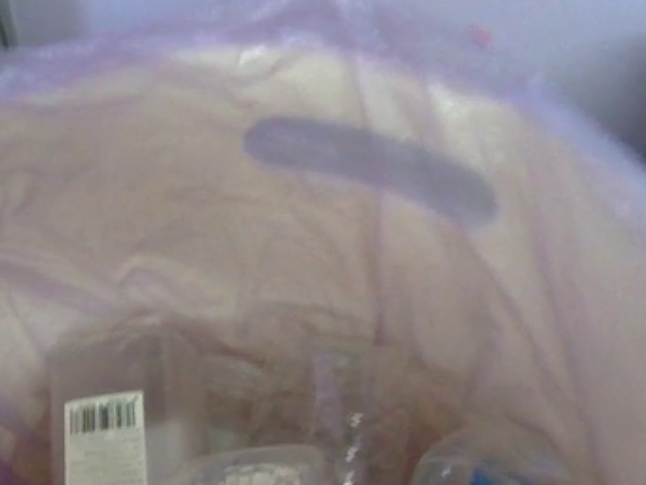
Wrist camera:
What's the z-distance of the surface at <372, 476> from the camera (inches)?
The estimated depth of the surface at <372, 476> from the camera is 12.6 in.
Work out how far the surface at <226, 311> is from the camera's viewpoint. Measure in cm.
The estimated depth of the surface at <226, 311> from the camera is 32.8 cm.
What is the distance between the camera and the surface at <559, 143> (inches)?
The distance between the lens and the surface at <559, 143> is 8.5 in.
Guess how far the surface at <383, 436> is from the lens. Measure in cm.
From where the picture was taken, the surface at <383, 436> is about 33.1 cm away.
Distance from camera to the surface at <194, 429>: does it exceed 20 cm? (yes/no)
Yes
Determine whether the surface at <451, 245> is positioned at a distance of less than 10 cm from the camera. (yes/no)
No
